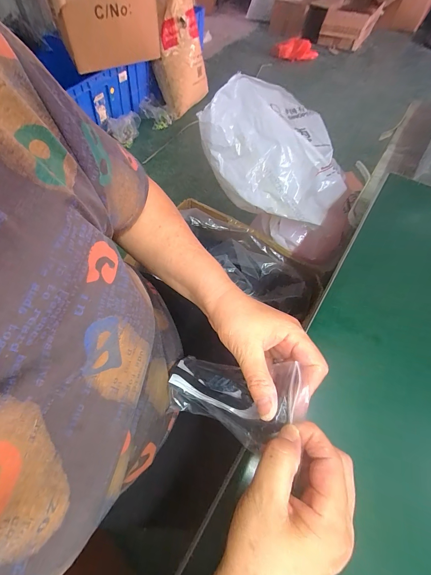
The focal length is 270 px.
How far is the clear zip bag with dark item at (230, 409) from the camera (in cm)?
28.6
